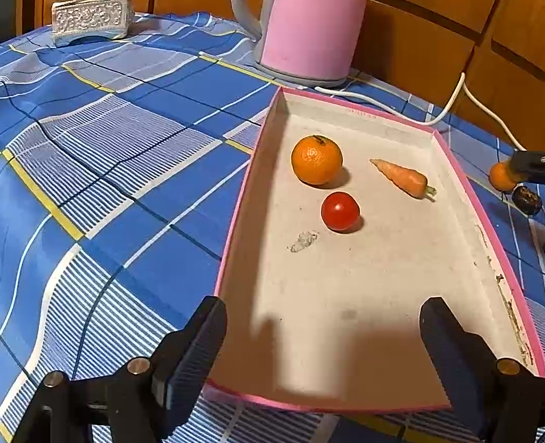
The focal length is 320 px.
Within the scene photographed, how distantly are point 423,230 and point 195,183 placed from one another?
183mm

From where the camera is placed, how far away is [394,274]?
0.201 meters

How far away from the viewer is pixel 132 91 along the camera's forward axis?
34.1 cm

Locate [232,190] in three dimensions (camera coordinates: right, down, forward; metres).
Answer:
(-0.030, -0.022, 0.237)

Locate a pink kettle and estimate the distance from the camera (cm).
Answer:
[311,1], 33.4 cm

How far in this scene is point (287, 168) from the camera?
26.3cm

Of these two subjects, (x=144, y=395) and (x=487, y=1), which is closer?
(x=144, y=395)

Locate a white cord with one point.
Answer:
(481,106)

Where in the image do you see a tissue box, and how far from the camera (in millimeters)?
(91, 12), 446 millimeters

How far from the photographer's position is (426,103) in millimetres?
482

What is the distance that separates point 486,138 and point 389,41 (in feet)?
0.801

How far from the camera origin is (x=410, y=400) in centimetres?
13.9

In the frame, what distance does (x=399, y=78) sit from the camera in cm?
51.1

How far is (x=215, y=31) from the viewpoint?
0.564 m

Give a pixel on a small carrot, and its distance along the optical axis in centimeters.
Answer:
(402, 178), 26.6 centimeters

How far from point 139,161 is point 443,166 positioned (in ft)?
0.946

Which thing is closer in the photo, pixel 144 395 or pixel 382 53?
pixel 144 395

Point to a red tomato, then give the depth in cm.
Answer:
(340, 212), 20.8 cm

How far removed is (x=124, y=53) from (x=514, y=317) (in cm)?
60.3

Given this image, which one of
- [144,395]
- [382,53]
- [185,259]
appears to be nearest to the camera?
[144,395]

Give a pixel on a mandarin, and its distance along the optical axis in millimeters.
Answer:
(317, 158), 232 millimeters

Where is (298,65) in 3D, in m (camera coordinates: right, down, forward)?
(0.030, -0.208, 0.392)

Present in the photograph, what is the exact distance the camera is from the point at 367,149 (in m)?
0.313
